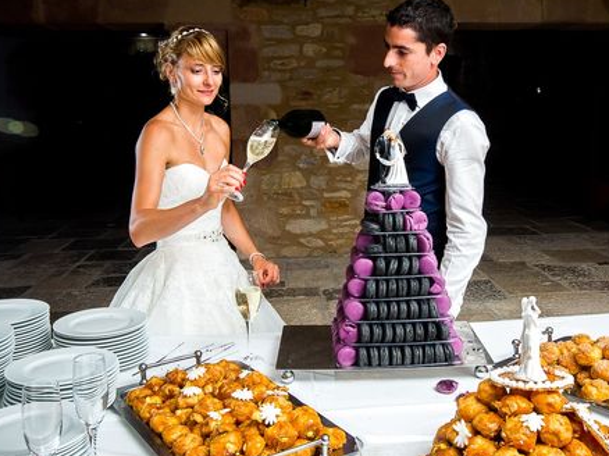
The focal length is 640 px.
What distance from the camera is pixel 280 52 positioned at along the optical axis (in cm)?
607

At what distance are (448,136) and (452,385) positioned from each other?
102 cm

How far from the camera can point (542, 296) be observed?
15.8ft

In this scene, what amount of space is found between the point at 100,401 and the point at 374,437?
580 millimetres

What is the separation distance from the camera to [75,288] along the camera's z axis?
5293 mm

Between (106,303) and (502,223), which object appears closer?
(106,303)

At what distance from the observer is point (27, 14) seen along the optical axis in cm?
582

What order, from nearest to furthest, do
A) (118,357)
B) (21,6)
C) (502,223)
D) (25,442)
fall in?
(25,442)
(118,357)
(21,6)
(502,223)

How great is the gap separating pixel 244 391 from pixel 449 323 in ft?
1.87

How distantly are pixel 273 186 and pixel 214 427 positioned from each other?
5011 millimetres

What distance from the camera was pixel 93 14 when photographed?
5.86 m

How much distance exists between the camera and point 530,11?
242 inches

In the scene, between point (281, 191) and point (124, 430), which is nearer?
point (124, 430)

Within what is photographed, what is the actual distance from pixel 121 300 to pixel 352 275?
126 centimetres

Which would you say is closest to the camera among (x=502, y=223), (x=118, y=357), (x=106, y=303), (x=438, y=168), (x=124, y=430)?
(x=124, y=430)

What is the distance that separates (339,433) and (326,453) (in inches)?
2.7

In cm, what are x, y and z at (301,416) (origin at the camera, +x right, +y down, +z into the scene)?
(-1, 39, 135)

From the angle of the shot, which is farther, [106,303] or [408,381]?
[106,303]

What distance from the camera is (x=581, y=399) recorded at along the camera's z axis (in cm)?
151

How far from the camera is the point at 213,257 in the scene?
8.59ft

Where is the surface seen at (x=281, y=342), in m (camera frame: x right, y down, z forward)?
(-0.07, 0.33, 1.84)

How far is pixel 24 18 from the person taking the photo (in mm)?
5826

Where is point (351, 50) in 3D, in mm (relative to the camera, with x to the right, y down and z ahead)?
(446, -1698, 6096)
